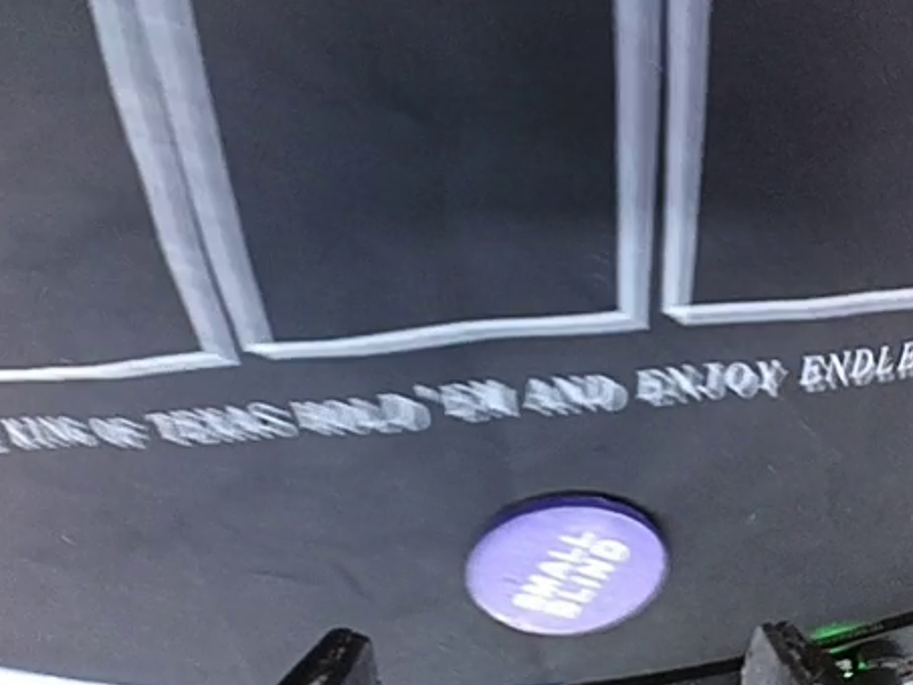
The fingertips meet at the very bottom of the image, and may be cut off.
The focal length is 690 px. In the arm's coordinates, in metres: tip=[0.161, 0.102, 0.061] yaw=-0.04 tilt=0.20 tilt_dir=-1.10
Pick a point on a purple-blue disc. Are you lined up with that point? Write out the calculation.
Purple-blue disc: at (566, 566)
Where the gripper would land: (532, 432)
Gap right in the image: about 0.006 m
Gap up in the image: about -0.043 m
Image right, in the arm's axes = (cos(yaw), sin(yaw)) = (cos(-0.04), sin(-0.04)) = (0.999, -0.040)
Image up, in the arm's axes = (-sin(yaw), cos(yaw)) = (0.040, 0.999)
Move = gap right * image right + gap up * image up = 0.006 * (0.999, -0.040) + (-0.043) * (0.040, 0.999) = (0.004, -0.043) m
Target = tip + move = (0.161, 0.102) + (0.004, -0.043) = (0.165, 0.059) m
Distance to move = sqrt(0.004^2 + (-0.043)^2) = 0.043 m
Lined up (within 0.02 m)? 0.043 >= 0.02, so no
